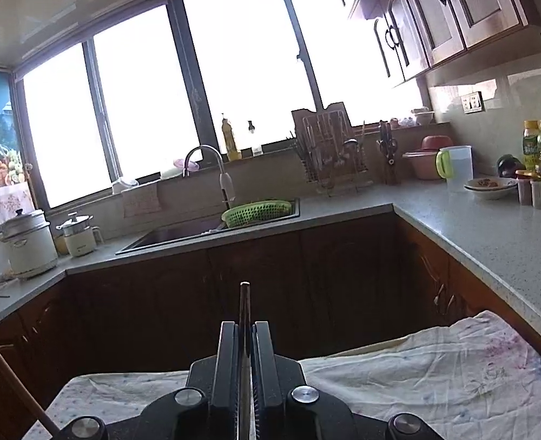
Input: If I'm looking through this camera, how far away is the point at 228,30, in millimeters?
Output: approximately 1738 millimeters
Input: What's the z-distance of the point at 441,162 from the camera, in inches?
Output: approximately 41.6 inches
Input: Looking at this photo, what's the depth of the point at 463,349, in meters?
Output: approximately 0.390 meters
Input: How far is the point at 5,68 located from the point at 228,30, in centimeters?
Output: approximately 169.1 centimeters
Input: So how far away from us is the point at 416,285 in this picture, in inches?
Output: approximately 38.9 inches
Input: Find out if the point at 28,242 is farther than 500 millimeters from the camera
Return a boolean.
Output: true
